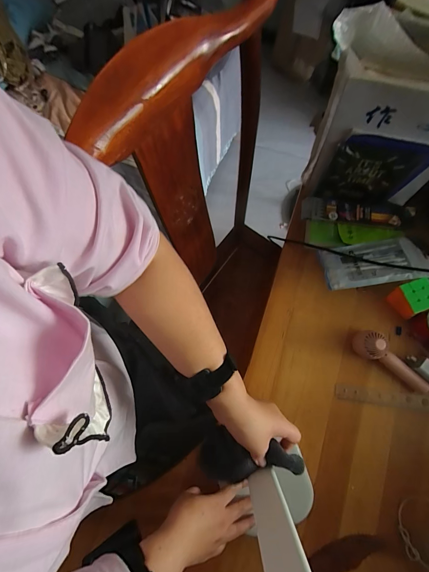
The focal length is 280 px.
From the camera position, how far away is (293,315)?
1.851 feet

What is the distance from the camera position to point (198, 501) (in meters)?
0.392

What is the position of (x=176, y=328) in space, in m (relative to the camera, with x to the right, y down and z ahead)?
(-0.040, 0.046, 0.295)

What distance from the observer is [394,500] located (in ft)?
1.507

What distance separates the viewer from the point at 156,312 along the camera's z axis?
28.6 cm

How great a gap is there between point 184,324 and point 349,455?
42.0 cm

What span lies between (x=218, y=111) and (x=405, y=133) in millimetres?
1018

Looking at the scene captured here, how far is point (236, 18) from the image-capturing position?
0.374 meters

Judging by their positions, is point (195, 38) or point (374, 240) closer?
point (195, 38)

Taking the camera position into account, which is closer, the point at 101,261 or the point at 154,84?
the point at 101,261

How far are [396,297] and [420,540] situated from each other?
0.396m

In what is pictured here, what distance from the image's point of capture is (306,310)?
1.847ft

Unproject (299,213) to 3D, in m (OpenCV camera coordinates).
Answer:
(0.184, -0.155, 0.606)

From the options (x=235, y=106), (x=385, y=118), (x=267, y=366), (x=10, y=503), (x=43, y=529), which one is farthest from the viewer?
(x=235, y=106)

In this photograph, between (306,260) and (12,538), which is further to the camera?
(306,260)

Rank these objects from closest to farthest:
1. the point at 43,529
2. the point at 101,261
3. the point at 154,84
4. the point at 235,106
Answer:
1. the point at 43,529
2. the point at 101,261
3. the point at 154,84
4. the point at 235,106

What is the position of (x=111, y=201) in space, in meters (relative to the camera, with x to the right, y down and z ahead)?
(-0.082, -0.067, 0.228)

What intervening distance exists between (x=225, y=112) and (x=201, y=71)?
1148 millimetres

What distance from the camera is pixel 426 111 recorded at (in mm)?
363

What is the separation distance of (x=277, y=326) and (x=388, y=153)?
1.140ft

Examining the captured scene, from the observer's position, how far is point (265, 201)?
155.0 cm

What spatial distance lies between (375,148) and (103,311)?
19.97 inches

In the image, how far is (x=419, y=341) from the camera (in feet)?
1.736
